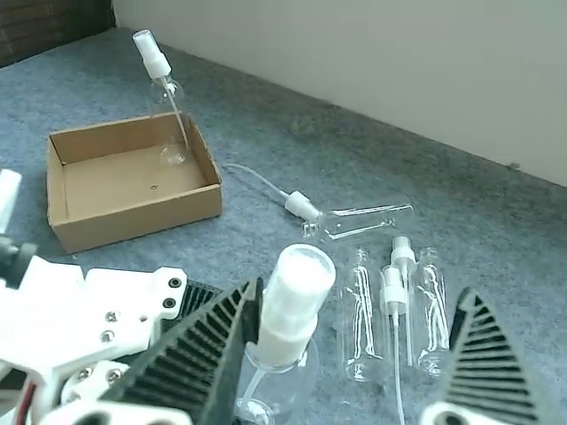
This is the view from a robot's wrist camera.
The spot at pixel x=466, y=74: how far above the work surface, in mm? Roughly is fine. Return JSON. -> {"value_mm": 96}
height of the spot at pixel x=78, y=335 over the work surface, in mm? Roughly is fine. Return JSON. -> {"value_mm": 174}
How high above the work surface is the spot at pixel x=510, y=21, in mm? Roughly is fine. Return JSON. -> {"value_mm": 161}
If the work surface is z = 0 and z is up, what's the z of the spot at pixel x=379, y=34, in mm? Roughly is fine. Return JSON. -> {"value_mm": 112}
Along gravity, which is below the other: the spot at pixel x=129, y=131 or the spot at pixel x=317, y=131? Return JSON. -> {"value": "spot at pixel x=317, y=131"}
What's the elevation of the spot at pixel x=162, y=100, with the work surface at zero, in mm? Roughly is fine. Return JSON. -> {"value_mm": 79}
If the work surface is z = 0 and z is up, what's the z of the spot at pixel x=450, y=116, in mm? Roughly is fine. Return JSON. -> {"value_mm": 40}
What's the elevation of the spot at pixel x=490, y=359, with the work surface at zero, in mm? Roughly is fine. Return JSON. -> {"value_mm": 228}
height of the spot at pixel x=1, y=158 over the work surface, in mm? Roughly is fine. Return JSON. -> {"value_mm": 0}
